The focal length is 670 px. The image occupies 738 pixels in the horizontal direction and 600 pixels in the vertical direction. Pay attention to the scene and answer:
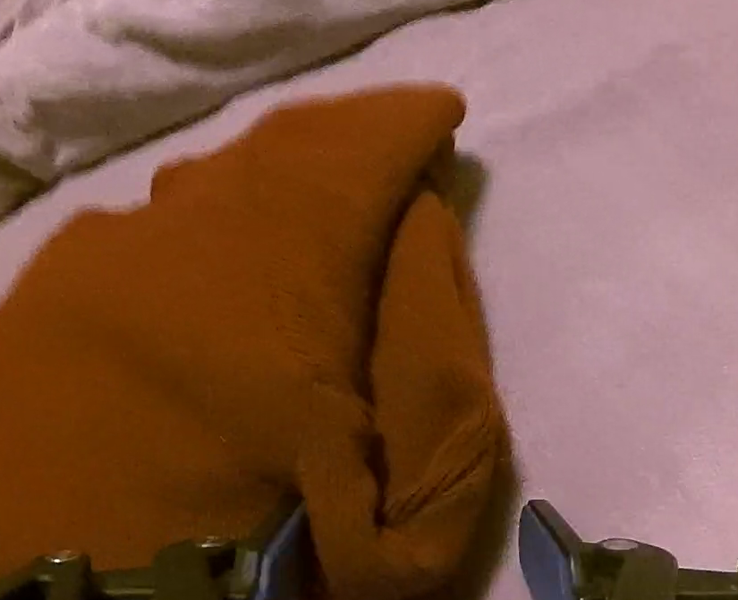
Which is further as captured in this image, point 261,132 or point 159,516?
point 261,132

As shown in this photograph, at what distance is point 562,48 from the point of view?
31.0 cm

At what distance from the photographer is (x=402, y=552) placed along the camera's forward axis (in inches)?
4.87

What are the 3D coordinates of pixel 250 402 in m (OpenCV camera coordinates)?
(-0.028, 0.024, 0.155)

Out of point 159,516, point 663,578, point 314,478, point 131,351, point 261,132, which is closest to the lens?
point 663,578

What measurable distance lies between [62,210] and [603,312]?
0.450 metres

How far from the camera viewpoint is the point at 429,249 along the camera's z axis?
0.635ft

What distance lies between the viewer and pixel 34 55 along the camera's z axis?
49.8 cm

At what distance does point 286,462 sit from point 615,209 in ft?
0.487

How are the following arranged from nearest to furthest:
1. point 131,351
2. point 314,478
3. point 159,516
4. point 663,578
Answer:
point 663,578
point 314,478
point 159,516
point 131,351

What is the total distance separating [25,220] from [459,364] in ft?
1.648

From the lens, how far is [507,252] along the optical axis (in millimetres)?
230

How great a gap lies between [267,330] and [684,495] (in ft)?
0.366

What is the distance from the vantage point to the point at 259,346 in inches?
6.47

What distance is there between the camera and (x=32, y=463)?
0.601ft

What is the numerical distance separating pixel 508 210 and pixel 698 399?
0.367ft

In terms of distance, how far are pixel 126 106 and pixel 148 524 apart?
1.339 ft

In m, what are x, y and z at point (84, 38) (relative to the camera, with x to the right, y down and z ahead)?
(-0.232, -0.214, 0.479)

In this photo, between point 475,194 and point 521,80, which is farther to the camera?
point 521,80

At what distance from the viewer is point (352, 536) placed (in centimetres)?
12.3

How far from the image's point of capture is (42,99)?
19.47 inches

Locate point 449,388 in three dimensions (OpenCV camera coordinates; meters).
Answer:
(0.019, 0.021, 0.154)

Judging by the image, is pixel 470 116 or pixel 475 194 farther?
pixel 470 116
